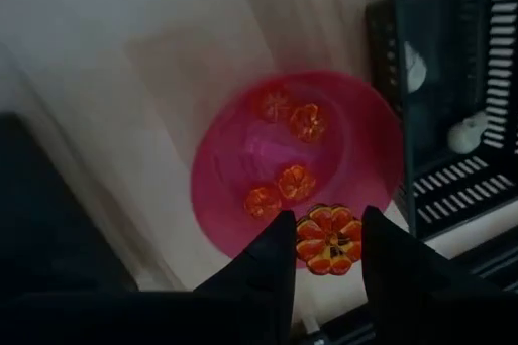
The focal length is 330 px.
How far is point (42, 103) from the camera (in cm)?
16.1
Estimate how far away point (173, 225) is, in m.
0.211
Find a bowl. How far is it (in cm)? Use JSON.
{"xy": [231, 157], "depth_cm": 20.0}
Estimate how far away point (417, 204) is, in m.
0.234
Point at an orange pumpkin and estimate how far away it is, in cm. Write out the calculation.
Position in the image: (329, 236)
Edge pixels: (328, 206), (328, 273)
Apparent span = 273 − 206 = 67 px
Real span ≈ 2.1 cm
Depth = focal length × real span / apparent span = 330 × 2.1 / 67 = 10.3 cm
